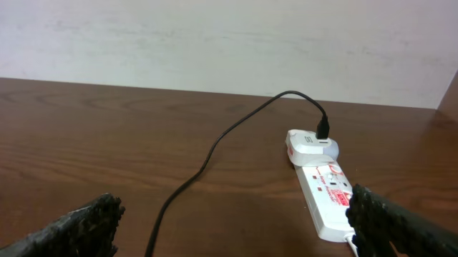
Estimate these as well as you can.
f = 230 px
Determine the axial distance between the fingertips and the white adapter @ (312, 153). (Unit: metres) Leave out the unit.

0.213

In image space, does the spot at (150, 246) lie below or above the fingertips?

below

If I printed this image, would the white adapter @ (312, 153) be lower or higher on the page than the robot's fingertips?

higher

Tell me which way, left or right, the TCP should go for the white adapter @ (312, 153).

right

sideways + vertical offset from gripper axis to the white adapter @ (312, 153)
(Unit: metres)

0.120 right and 0.099 down

